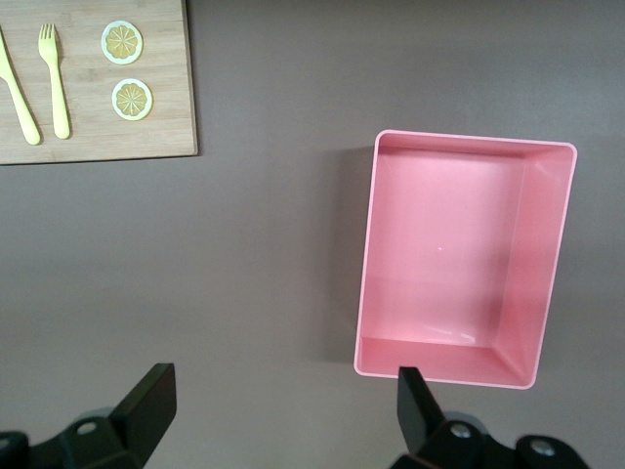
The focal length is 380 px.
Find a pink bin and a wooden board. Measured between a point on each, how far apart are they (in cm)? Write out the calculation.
Pink bin: pixel (467, 210), depth ≈ 56.6 cm
Wooden board: pixel (101, 137), depth ≈ 56.9 cm
Difference in the image plane ≈ 56.4 cm
Depth difference = 56.9 - 56.6 = 0.3 cm
Straight-line distance = sqrt(difference in the image plane^2 + depth difference^2) = sqrt(56.4^2 + 0.3^2) = 56.4 cm
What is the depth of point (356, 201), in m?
0.572
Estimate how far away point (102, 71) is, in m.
0.551
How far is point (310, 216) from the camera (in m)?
0.579
